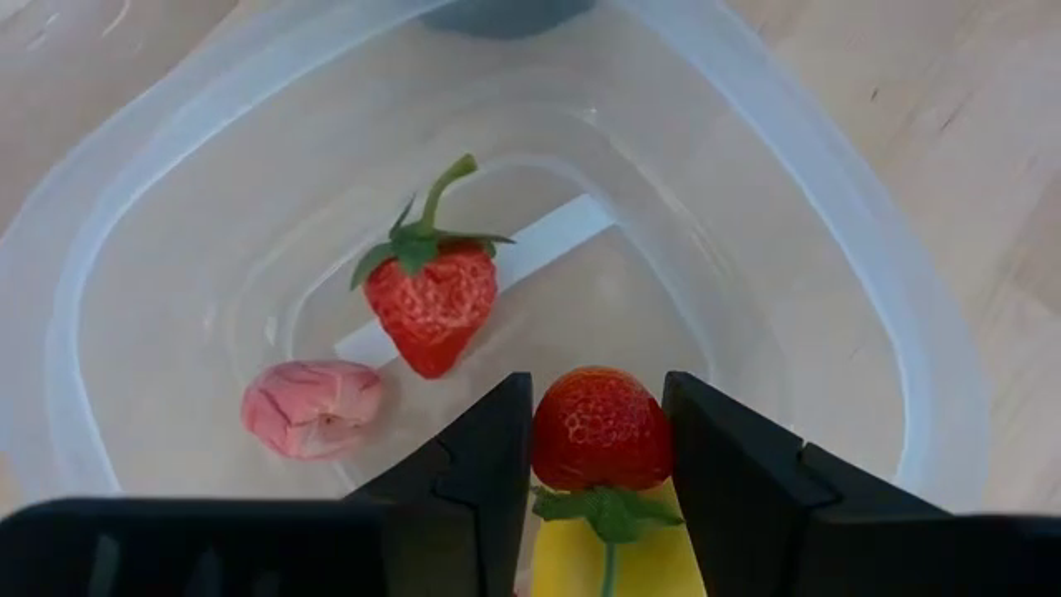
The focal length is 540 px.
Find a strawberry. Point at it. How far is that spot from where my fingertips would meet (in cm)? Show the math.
Where the fingertips would meet: at (585, 397), depth ~ 11.0 cm
Strawberry: at (602, 453), depth ~ 9.1 cm
Forward = object depth - fingertip depth = 9.1 - 11.0 = -1.9 cm
Right of the fingertips ~ 0.1 cm
Down from the fingertips ~ 0.6 cm
Straight-line distance = sqrt(forward**2 + right**2 + down**2) = sqrt((-1.9)**2 + 0.1**2 + 0.6**2) = 2.0 cm
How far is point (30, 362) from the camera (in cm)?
14.8
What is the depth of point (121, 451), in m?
0.146
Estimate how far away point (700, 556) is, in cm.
8.4
